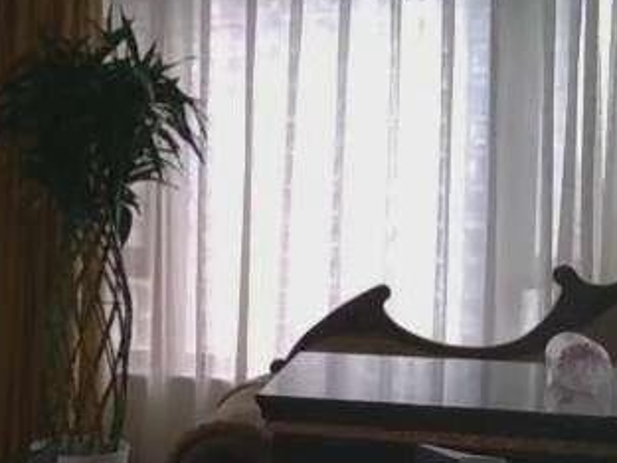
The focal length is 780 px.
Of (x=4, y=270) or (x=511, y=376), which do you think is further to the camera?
(x=4, y=270)

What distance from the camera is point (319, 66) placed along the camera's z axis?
10.453 feet

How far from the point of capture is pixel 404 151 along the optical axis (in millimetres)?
3149

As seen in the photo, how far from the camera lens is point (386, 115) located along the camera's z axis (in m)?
3.16

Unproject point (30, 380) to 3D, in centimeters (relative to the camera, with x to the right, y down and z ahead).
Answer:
(-115.2, 62.0, 309.6)

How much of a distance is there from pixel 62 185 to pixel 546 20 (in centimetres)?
192.4

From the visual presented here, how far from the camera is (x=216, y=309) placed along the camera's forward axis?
317.7 cm

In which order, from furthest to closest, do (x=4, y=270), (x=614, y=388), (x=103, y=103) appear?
(x=4, y=270), (x=103, y=103), (x=614, y=388)

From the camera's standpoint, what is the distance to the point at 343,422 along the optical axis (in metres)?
0.95

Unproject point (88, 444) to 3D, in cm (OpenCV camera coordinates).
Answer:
(-72.2, 69.9, 245.7)

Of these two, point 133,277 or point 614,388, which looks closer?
point 614,388

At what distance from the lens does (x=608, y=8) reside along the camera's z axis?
3149 millimetres

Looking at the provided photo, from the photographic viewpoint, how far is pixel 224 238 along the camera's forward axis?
3.19m

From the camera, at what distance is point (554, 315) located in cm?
250.3

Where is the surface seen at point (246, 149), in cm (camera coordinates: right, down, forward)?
(-25.7, -33.0, 318.5)

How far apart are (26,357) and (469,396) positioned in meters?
2.50

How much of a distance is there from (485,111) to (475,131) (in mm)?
83

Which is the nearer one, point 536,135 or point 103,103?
point 103,103

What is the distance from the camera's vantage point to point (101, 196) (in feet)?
8.14

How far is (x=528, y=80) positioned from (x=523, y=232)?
22.76 inches

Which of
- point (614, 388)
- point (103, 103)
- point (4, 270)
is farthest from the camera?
point (4, 270)

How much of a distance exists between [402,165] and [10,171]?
1563 millimetres

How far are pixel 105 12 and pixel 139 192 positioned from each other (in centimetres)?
77.1
